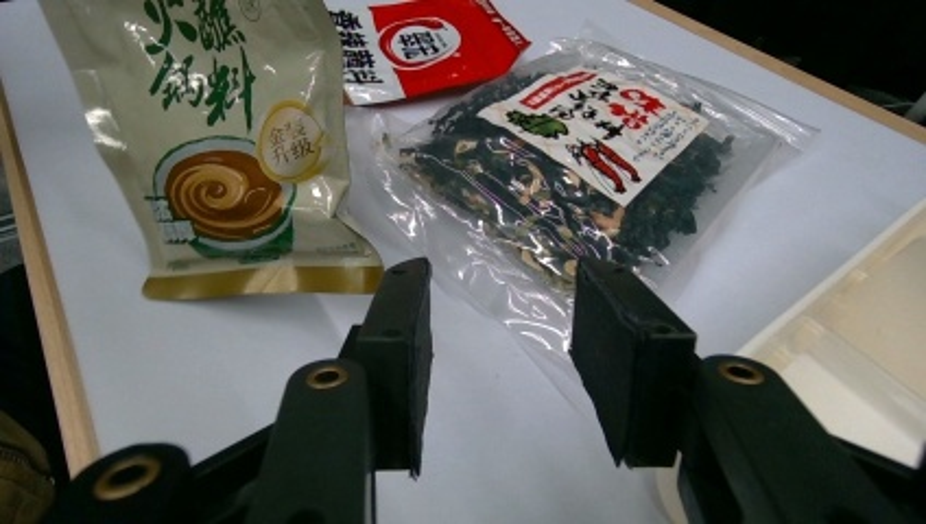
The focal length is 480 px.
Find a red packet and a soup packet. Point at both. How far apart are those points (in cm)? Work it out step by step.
Red packet: at (431, 38), depth: about 37.4 cm
Soup packet: at (234, 140), depth: about 17.6 cm
Offset in the image plane: about 14.6 cm
Depth offset = 37.4 - 17.6 = 19.8 cm
Distance = sqrt(offset in the image plane^2 + depth offset^2) = sqrt(14.6^2 + 19.8^2) = 24.6 cm
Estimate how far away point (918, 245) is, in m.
0.182
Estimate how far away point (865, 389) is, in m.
0.203
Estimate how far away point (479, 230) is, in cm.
23.9
